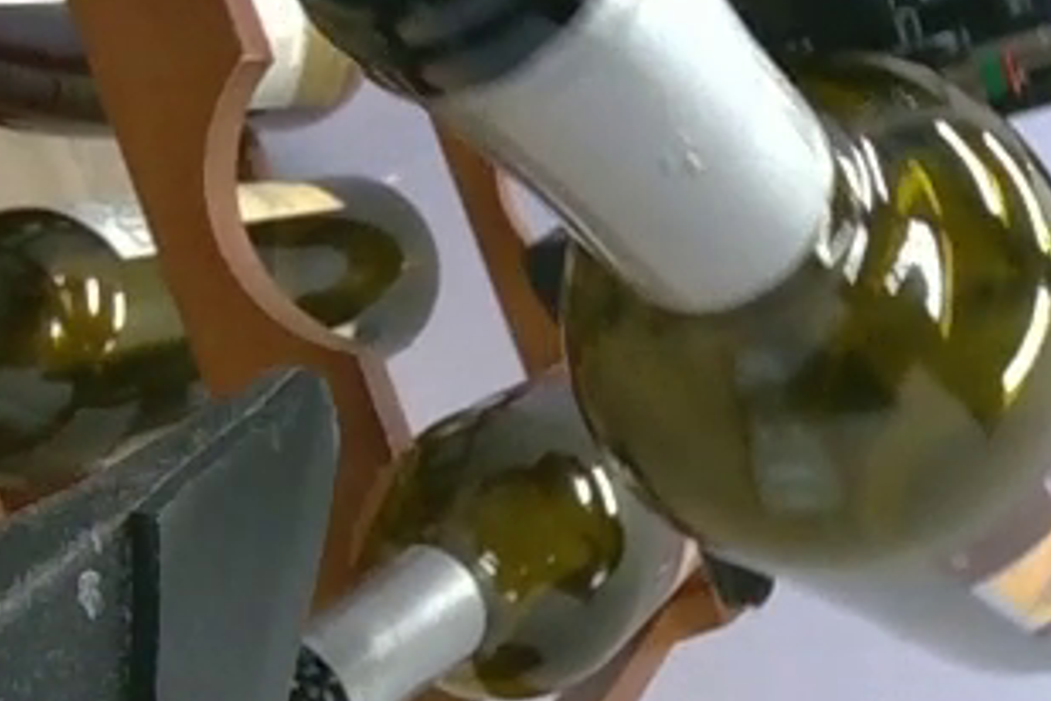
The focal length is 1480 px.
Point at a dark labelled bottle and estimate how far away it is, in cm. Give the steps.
Location: (522, 552)
Endpoints: (393, 476), (494, 699)
Apparent size = sqrt((494 - 393)^2 + (699 - 476)^2) = 245 px
True size ≈ 5.9 cm
Depth = focal length * true size / apparent size = 1480 * 5.9 / 245 = 35.6 cm
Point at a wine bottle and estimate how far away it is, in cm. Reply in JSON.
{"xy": [831, 301], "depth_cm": 17.7}
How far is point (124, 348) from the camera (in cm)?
39.0
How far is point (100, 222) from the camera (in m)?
0.398
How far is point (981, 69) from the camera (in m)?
0.253
